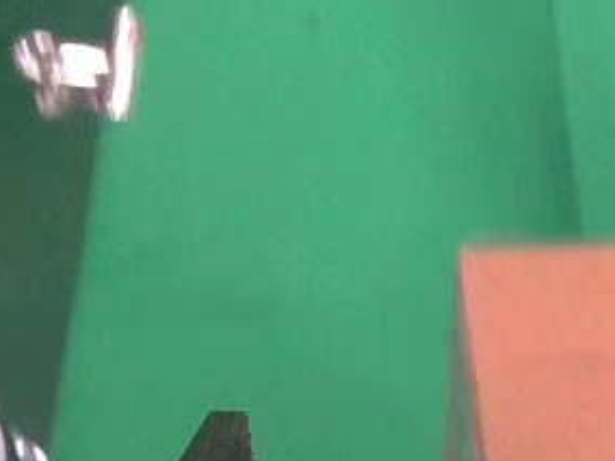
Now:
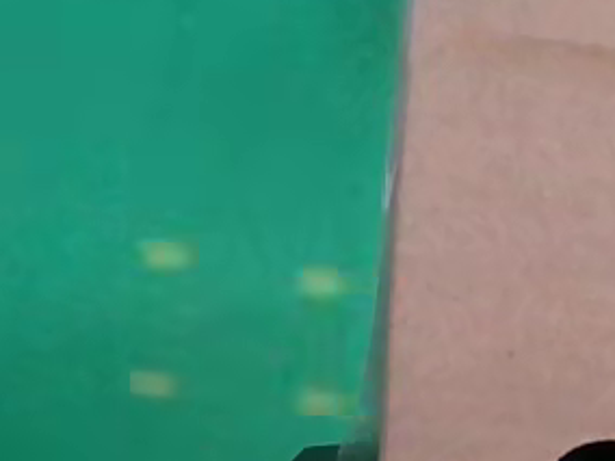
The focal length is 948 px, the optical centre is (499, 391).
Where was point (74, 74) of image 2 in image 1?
[300, 395]
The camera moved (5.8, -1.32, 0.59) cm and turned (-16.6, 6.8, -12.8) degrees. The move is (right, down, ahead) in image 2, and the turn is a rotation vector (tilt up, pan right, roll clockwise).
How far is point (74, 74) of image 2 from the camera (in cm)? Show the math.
In image 1: (300, 395)
Lens distortion: small
Without the rotation = (300, 395) rotated by (16.6, -6.8, 12.8) degrees = (203, 48)
Parallax in x = 203 - 74 = 129 px
Pixels from centre = 203 - 499 = -296 px
Depth = (focal length * move right - pixels from centre * move ahead) / parallax = (948 * 5.8 - (-296) * 0.59) / 129 = (5498.4 - (-174.64)) / 129 = 5673.04 / 129 = 44.0 cm
